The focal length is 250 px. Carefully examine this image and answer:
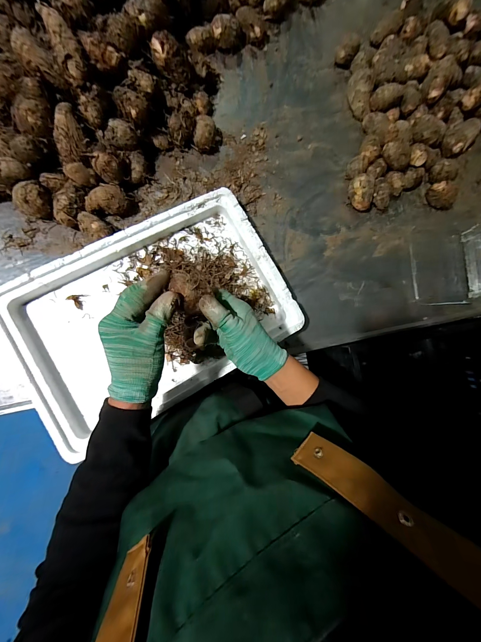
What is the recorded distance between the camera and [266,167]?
0.53 metres

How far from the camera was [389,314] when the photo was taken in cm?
53.5

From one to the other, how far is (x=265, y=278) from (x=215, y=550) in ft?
1.28

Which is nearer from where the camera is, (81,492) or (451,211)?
(81,492)

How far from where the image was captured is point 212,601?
0.15 m

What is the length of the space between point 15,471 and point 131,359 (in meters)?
1.59

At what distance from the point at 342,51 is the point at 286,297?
564 mm

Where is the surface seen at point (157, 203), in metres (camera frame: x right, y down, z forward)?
(-0.163, -0.229, 0.497)

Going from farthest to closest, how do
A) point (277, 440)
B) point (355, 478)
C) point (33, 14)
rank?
point (33, 14), point (277, 440), point (355, 478)

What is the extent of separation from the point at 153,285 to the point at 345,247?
43.2 centimetres

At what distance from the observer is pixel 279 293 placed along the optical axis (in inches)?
18.34

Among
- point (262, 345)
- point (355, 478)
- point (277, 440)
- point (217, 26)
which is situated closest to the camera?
point (355, 478)

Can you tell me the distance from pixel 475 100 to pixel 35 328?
38.95 inches

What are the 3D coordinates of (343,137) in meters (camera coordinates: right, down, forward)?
(0.230, -0.408, 0.566)

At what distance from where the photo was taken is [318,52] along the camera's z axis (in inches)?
22.93

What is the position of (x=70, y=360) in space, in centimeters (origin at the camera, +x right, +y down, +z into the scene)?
(-29.4, 6.9, 43.9)

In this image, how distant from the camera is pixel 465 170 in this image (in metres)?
0.60

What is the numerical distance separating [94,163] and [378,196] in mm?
540

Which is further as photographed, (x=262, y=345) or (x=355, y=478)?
(x=262, y=345)

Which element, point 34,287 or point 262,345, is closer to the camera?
point 262,345

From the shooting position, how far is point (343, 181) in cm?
55.2

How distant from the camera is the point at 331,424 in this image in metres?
0.26

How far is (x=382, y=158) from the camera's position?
0.53 m
